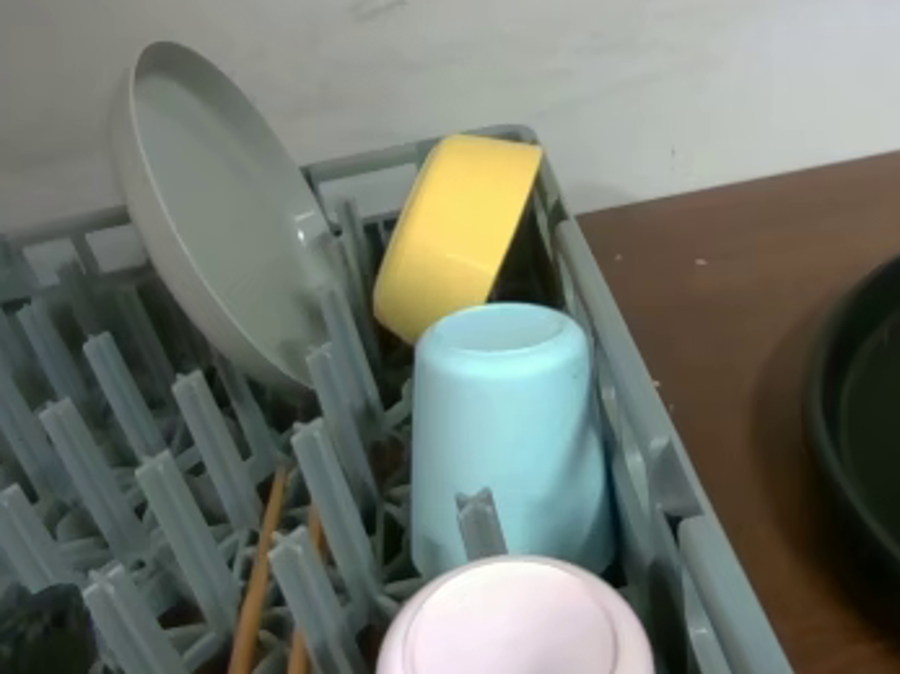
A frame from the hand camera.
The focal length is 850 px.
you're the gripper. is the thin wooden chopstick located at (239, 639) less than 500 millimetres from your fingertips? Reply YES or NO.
YES

